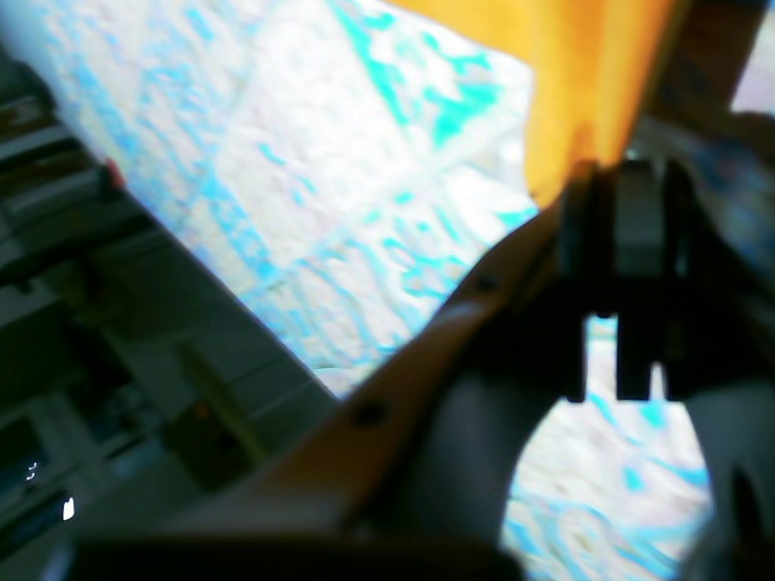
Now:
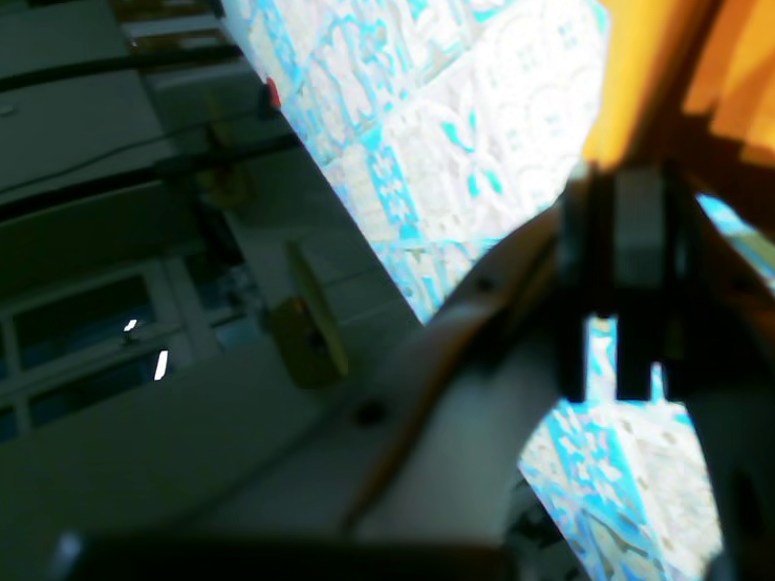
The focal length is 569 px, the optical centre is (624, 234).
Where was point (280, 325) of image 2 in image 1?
[183, 437]
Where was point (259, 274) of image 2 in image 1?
[152, 388]
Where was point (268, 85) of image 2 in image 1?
[108, 165]
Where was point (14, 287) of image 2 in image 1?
out of view
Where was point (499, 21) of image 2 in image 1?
[268, 31]
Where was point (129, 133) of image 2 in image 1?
out of view
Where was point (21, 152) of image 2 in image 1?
out of view
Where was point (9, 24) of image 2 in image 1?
out of view
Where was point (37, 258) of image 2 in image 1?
out of view
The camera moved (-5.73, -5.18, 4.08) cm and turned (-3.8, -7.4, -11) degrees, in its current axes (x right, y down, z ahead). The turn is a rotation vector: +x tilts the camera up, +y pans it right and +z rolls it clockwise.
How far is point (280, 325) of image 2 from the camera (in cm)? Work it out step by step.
Same point in image 1: (183, 437)
Lens distortion: small
Without the rotation = (183, 437) rotated by (3.8, 7.4, 11) degrees = (273, 308)
Parallax in y = 308 - 325 = -17 px
Pixels from centre = 308 - 234 = 74 px
Depth = (focal length · move down - pixels from centre · move ahead) / parallax = (569 · (-5.18) - 74 · 4.08) / (-17) = (-2947.42 - 301.92) / (-17) = -3249.34 / (-17) = 191.1 cm
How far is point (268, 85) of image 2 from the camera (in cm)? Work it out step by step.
Same point in image 1: (108, 165)
Lens distortion: small
Without the rotation = (108, 165) rotated by (3.8, 7.4, 11) degrees = (245, 52)
Parallax in y = 52 - 85 = -33 px
Pixels from centre = 52 - 234 = -182 px
Depth = (focal length · move down - pixels from centre · move ahead) / parallax = (569 · (-5.18) - (-182) · 4.08) / (-33) = (-2947.42 - (-742.56)) / (-33) = -2204.86 / (-33) = 66.8 cm
